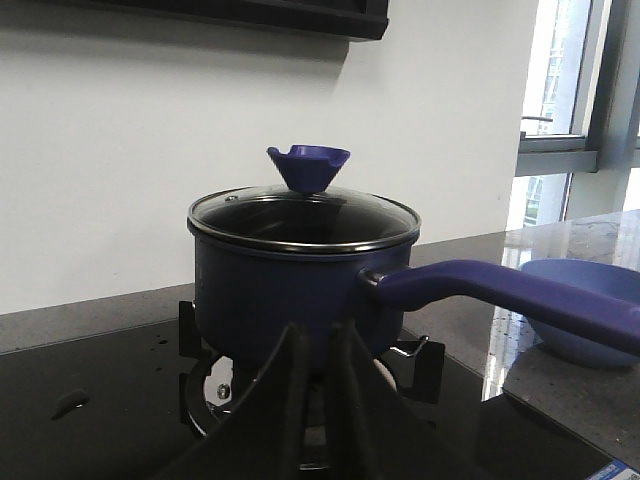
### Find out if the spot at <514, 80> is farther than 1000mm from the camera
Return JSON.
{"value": false}

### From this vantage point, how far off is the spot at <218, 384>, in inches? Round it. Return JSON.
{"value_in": 15}

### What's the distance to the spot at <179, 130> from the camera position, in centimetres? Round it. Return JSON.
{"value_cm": 56}

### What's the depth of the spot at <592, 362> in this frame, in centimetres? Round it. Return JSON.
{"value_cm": 46}

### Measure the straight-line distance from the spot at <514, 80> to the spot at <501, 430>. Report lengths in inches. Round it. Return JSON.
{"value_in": 25}

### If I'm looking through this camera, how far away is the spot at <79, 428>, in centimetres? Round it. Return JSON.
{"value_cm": 35}

